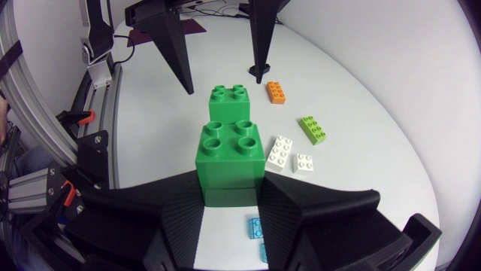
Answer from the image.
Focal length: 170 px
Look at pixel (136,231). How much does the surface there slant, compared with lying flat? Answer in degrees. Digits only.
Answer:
41
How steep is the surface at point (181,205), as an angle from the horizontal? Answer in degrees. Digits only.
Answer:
82
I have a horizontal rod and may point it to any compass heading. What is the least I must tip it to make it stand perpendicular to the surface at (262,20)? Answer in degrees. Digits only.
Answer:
12
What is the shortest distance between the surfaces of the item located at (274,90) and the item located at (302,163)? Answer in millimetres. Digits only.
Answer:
147
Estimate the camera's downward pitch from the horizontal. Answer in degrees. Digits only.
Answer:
53
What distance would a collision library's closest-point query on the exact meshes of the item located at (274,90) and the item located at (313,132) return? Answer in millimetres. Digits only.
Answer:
63
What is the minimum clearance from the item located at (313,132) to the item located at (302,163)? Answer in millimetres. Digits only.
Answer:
48
